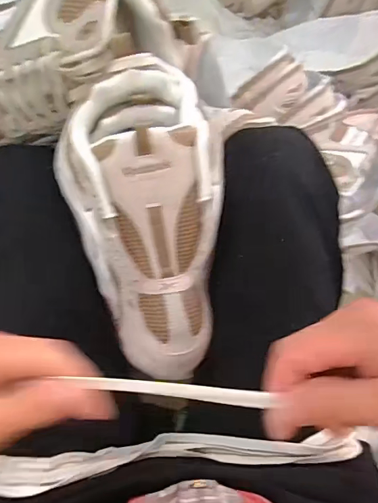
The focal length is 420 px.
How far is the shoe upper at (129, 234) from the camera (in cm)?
32.9
